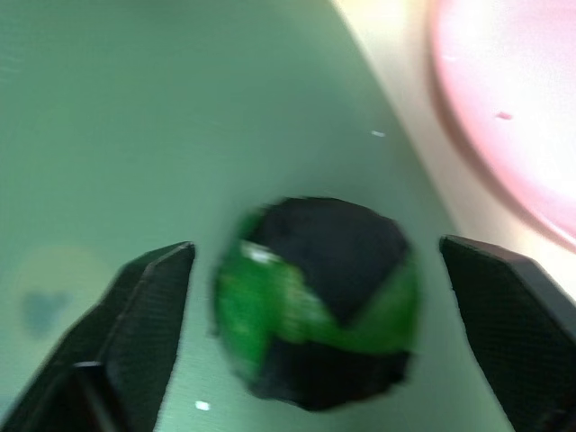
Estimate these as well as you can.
(1) The point at (x=384, y=88) is less than 8.3 cm from camera, true?
Solution: No
(2) Nearer to camera: the point at (x=360, y=17), or the point at (x=553, y=408)?
Solution: point at (x=553, y=408)
(3) Relative to the camera, is the point at (x=539, y=248) nearer than the point at (x=306, y=355)?
Solution: No
(4) Tell me the distance from the camera to the point at (x=538, y=184). [cm] Digits only.
Solution: 16.1
(5) How far back from the lens is the point at (x=184, y=305)? [cm] Digits only.
Solution: 8.9
(6) Taking depth into account, what's the distance between the point at (x=538, y=184) and the point at (x=384, y=88)? [cm] Digits only.
Solution: 8.2
(7) What is the Euclidean distance between the point at (x=184, y=305) and the point at (x=306, y=355)? [cm] Digits only.
Solution: 3.4
(8) If you stretched a string from the point at (x=539, y=248) straight to the point at (x=553, y=408), how long would it be? [cm] Digits only.
Solution: 11.8
